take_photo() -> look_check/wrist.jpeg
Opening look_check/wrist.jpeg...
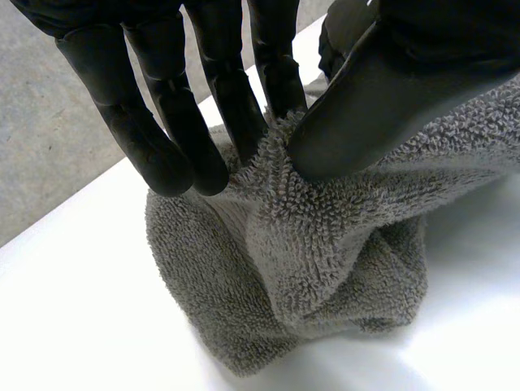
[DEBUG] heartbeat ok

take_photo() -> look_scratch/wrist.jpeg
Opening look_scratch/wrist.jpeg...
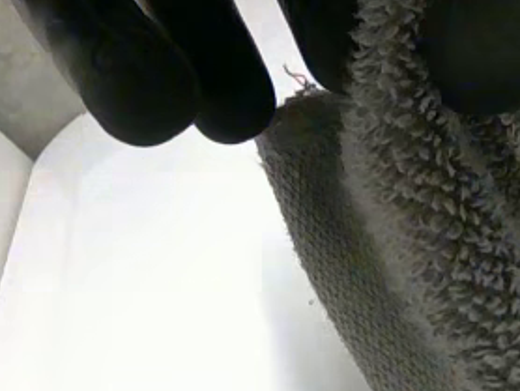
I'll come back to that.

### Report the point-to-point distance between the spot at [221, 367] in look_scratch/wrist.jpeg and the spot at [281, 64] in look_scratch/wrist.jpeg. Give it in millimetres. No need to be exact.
253 mm.

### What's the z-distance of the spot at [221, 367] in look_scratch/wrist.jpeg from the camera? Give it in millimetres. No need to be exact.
337 mm.

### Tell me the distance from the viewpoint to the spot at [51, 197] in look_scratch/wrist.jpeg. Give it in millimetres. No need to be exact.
608 mm.

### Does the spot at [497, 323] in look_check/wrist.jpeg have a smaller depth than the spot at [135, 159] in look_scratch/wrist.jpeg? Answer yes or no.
Yes.

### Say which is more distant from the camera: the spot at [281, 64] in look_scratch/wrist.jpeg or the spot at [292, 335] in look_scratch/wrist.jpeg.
The spot at [281, 64] in look_scratch/wrist.jpeg.

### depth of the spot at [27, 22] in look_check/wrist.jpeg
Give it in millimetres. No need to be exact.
563 mm.

